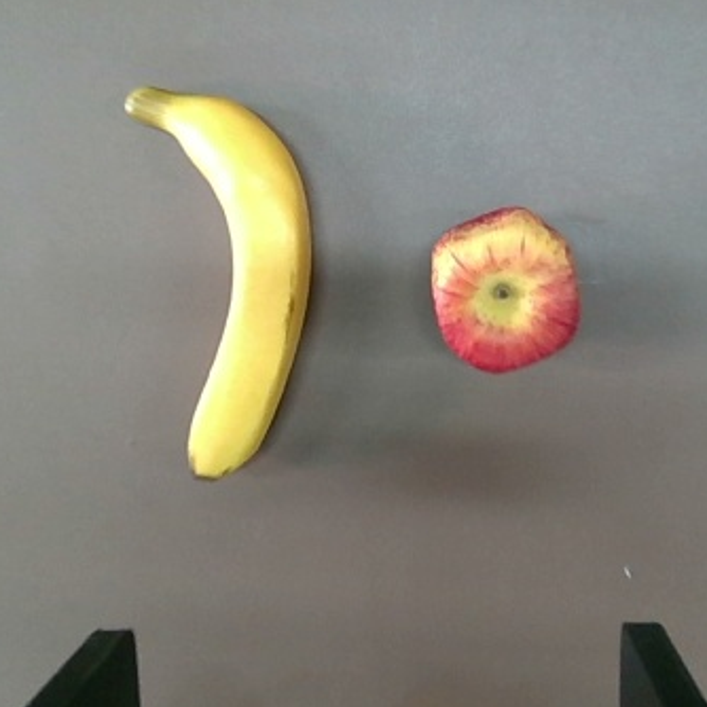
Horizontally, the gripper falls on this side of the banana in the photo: right
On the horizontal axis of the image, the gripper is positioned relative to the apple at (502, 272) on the left.
